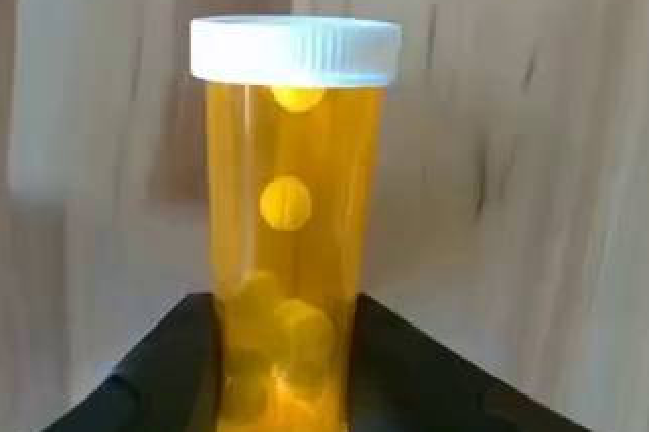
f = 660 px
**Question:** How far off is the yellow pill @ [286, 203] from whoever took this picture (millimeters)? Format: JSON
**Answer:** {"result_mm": 87}

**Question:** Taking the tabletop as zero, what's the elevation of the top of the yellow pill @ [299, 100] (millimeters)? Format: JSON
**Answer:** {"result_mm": 32}

